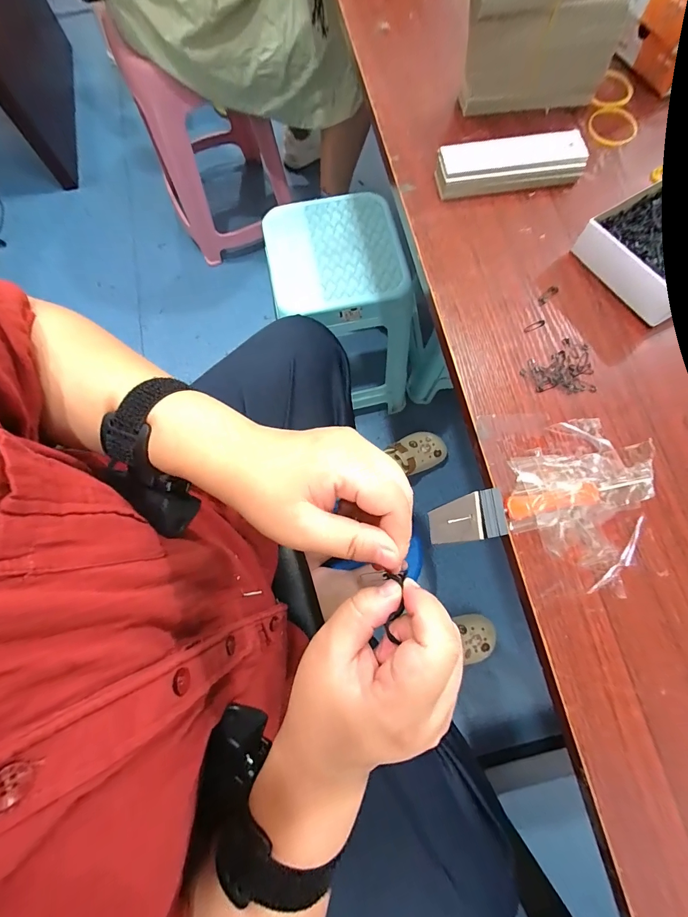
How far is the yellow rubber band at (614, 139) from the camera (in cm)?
34.6
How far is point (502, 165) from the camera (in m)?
0.307
